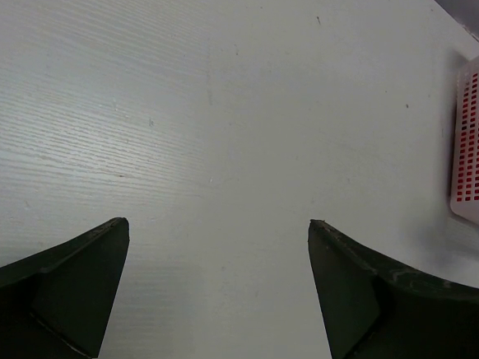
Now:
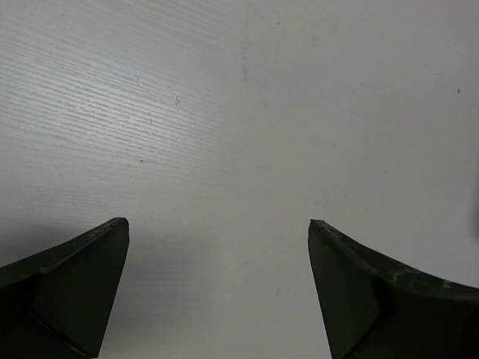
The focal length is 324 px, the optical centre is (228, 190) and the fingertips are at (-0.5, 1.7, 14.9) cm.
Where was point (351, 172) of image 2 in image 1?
[317, 181]
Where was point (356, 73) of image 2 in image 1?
[312, 93]
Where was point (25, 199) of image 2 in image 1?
[16, 214]
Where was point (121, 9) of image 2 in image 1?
[97, 47]
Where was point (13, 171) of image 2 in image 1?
[5, 189]
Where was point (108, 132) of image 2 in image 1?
[89, 152]
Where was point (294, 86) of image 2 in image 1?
[256, 107]
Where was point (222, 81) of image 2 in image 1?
[190, 105]
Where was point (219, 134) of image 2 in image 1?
[190, 150]
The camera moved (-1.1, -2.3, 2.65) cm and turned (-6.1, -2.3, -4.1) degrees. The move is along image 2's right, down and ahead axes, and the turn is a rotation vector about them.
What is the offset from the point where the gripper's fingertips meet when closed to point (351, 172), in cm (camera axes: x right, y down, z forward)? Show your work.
Match in image 1: (317, 181)
Lens distortion: small
With the camera's turn undone = (317, 181) rotated by (6.1, 2.3, 4.1) degrees = (334, 153)
Shift in y = 153 − 172 = -19 px
Pixels from centre = 153 − 190 = -37 px
Depth = (focal length × move down − pixels from centre × move ahead) ÷ shift = (324 × (-2.3) − (-37) × 2.65) ÷ (-19) = (-745.2 − (-98.05)) ÷ (-19) = -647.15 ÷ (-19) = 34.1 cm
Right of the camera ≈ 13.1 cm
Down from the camera ≈ -1.9 cm
Offset = (right, down, depth) − fingertips = (13.1, -1.9, 34.1) − (-0.5, 1.7, 14.9) = (13.6, -3.6, 19.2) cm
Would the fingertips close on that exact spot? no
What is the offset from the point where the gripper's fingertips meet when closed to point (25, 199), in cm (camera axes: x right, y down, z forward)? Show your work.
Match in image 1: (16, 214)
Lens distortion: small
With the camera's turn undone = (16, 214) rotated by (6.1, 2.3, 4.1) degrees = (34, 165)
Shift in y = 165 − 199 = -34 px
Pixels from centre = 165 − 190 = -25 px
Depth = (focal length × move down − pixels from centre × move ahead) ÷ shift = (324 × (-2.3) − (-25) × 2.65) ÷ (-34) = (-745.2 − (-66.25)) ÷ (-34) = -678.95 ÷ (-34) = 20.0 cm
Right of the camera = (x − centre x) × depth ÷ focal length = (25 − 228) × 20.0 ÷ 324 = -12.5 cm
Down from the camera = (y − centre y) × depth ÷ focal length = (199 − 190) × 20.0 ÷ 324 = 0.6 cm
Offset = (right, down, depth) − fingertips = (-12.5, 0.6, 20.0) − (-0.5, 1.7, 14.9) = (-12.0, -1.1, 5.1) cm
Would the fingertips close on that exact spot? no
